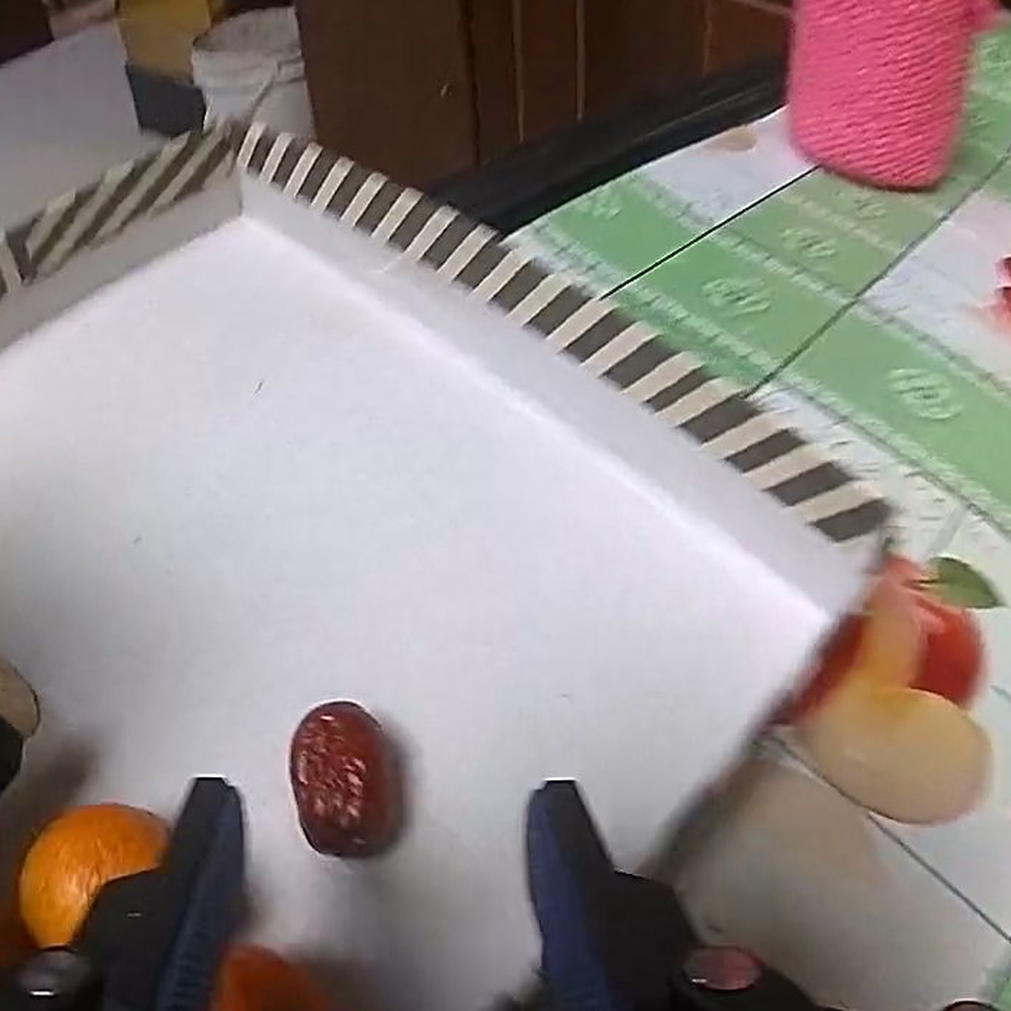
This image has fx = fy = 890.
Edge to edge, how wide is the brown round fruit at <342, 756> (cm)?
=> 2.0
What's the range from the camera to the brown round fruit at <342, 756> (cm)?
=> 15.6
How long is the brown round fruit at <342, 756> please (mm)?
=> 28
